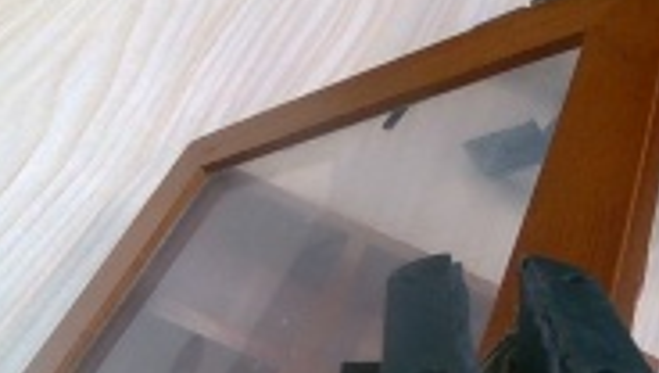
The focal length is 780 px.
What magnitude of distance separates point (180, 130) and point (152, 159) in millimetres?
23

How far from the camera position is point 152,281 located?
0.277 meters

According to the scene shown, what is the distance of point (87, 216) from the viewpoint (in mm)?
351

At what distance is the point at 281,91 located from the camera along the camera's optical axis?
1.371ft

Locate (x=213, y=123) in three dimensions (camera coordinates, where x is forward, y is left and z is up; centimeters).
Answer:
(39.6, 5.6, 3.0)

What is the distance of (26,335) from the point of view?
1.027 feet

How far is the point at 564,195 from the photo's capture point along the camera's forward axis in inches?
6.22

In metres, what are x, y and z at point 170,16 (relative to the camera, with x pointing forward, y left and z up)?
(0.437, 0.083, 0.089)

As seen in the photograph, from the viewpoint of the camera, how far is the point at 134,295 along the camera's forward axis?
0.275 meters

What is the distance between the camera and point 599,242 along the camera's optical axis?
0.132 meters

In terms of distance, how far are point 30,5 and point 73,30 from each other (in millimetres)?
26

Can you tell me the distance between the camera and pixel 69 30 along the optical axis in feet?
1.371

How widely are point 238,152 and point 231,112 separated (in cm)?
10.9

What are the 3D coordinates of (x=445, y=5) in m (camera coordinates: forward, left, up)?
(0.487, -0.072, 0.110)

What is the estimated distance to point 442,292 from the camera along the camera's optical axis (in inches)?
3.95
